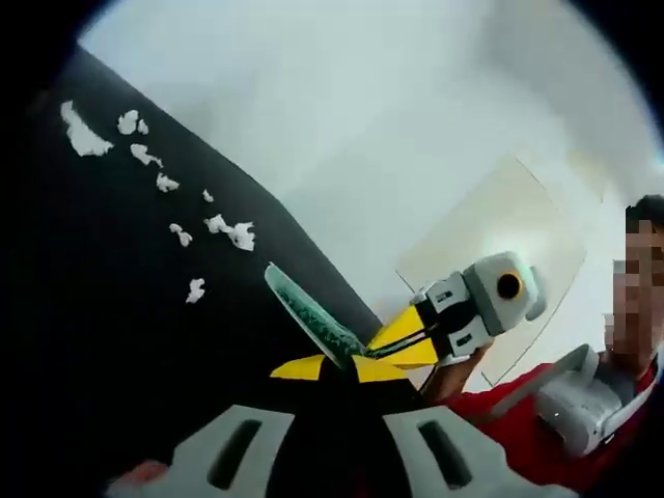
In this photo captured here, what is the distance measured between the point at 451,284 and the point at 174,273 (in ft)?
0.757

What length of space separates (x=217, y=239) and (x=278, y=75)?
547mm

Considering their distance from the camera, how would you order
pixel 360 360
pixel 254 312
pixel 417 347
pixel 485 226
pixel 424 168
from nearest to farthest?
pixel 360 360 → pixel 417 347 → pixel 254 312 → pixel 485 226 → pixel 424 168

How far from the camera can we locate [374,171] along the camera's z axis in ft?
2.632

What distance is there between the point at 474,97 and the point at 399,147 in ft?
1.899

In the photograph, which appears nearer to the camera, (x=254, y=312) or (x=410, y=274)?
(x=254, y=312)

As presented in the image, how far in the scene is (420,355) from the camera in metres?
0.136

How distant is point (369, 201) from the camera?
785 mm

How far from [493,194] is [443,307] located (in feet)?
2.424

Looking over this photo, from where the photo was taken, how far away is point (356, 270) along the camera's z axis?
29.72 inches

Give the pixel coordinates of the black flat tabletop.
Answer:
(104, 311)

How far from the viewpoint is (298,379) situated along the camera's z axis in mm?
79

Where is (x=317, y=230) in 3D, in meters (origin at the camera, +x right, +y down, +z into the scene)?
(-0.080, -0.090, 0.818)

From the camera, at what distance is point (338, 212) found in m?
0.811

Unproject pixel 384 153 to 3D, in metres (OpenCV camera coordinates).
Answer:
(0.182, -0.410, 0.804)

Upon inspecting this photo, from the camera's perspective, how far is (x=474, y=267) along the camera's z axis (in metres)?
0.189

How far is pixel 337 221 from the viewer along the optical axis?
0.804 metres
